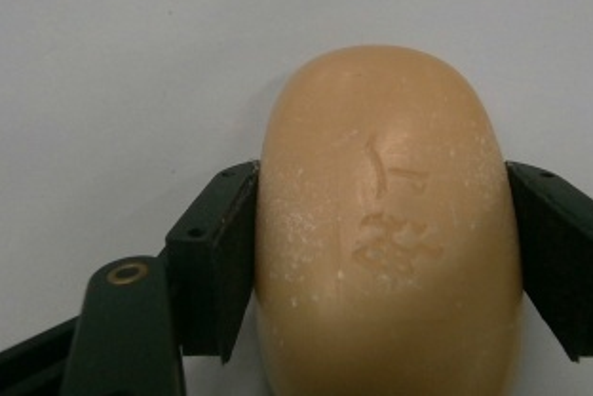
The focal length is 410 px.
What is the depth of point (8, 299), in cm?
9.9
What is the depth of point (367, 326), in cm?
6.8
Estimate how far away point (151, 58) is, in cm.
12.7
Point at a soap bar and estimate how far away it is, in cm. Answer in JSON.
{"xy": [390, 286], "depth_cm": 7.0}
